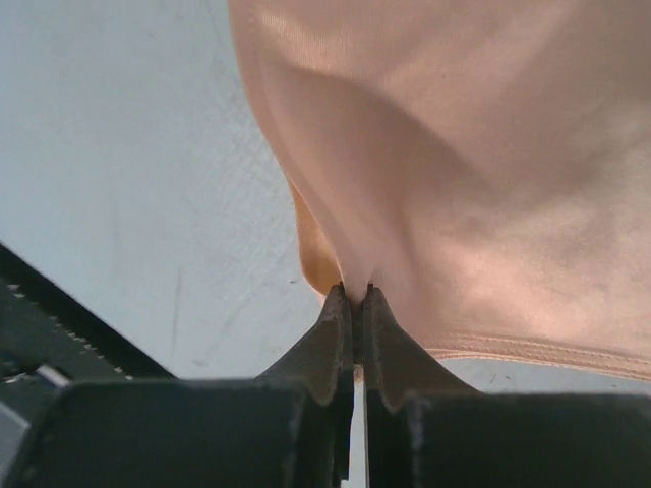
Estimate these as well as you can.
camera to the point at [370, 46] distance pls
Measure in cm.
14.5cm
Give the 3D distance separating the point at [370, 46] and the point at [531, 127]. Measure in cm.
6.0cm
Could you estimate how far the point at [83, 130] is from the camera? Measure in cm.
20.6cm
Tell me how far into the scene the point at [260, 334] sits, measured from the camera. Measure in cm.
22.6cm
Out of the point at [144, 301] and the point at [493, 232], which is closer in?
the point at [493, 232]
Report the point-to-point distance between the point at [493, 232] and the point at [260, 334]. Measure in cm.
12.7cm
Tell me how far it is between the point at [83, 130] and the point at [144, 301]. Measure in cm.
9.1cm
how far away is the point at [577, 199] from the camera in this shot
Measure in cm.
14.4cm
